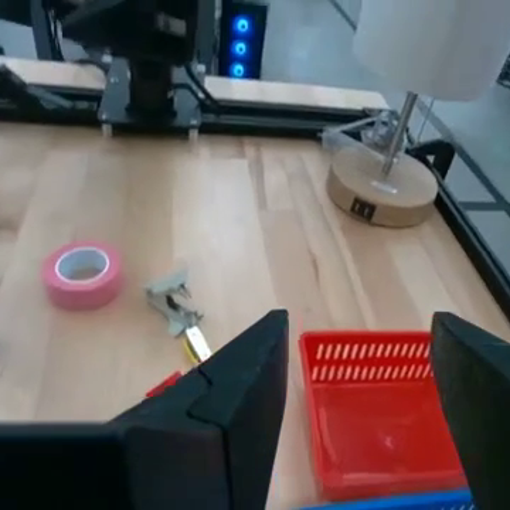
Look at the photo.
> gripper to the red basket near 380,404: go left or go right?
right
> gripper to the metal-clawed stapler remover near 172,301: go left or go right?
left
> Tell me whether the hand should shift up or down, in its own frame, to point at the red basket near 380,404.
down
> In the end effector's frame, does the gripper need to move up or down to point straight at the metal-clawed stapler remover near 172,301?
down
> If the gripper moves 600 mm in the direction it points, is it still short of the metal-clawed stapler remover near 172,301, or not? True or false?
false
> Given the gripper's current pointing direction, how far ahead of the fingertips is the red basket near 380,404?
21.3 cm
